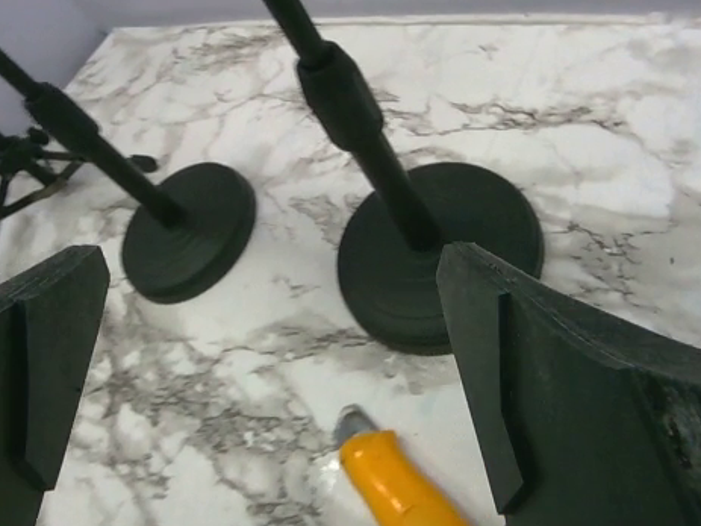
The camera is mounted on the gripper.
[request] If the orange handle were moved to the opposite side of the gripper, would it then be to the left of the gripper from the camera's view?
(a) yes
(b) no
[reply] a
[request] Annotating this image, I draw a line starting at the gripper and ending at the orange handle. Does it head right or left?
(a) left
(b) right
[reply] b
